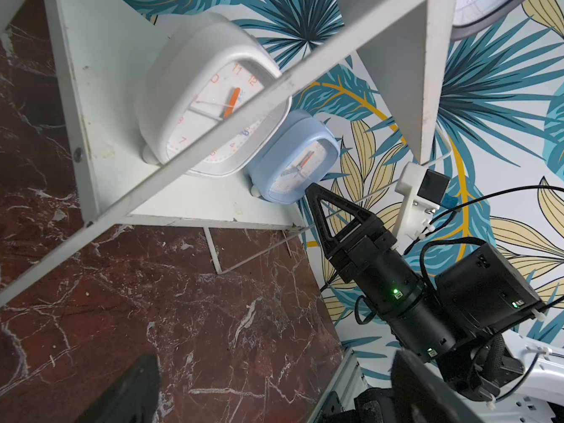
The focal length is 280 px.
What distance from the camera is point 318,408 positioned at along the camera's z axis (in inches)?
20.92

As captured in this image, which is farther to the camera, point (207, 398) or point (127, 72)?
point (207, 398)

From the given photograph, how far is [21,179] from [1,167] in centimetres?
1.6

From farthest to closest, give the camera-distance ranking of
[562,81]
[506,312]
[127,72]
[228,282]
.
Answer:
[562,81] → [228,282] → [506,312] → [127,72]

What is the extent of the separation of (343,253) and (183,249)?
0.237m

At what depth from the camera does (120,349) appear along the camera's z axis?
0.913ft

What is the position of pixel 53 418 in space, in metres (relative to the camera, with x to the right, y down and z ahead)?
(-0.176, 0.149, 0.216)

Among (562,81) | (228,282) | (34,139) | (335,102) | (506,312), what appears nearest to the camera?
(506,312)

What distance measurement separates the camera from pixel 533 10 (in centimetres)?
65.9

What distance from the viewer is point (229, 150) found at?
8.74 inches

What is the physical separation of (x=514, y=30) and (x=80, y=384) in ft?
3.285

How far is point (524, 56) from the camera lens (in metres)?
0.661

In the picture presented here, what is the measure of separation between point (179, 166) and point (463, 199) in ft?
2.482

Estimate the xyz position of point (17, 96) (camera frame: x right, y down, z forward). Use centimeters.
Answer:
(-28.5, -11.6, 29.2)

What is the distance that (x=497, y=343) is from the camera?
0.299 m

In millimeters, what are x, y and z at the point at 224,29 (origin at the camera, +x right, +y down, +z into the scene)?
(-32, -93, 150)

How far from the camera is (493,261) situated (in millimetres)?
253

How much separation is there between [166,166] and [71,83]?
0.092m

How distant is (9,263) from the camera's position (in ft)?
0.756

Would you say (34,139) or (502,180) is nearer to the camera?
(34,139)

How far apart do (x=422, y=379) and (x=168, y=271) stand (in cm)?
34.7

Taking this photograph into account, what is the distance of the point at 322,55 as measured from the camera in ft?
0.314

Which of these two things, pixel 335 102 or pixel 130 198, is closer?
pixel 130 198
